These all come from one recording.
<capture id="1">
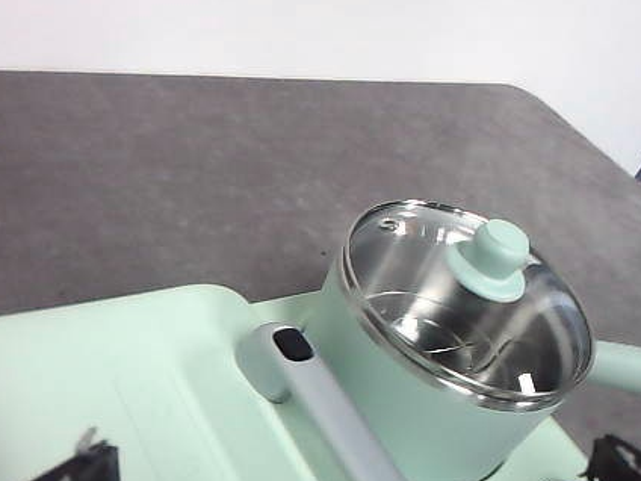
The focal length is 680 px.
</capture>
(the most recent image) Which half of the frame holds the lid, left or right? right
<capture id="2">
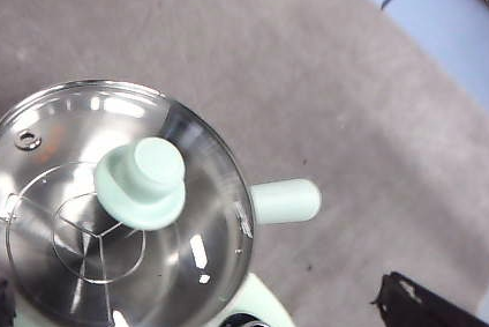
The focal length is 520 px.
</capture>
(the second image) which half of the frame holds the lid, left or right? left
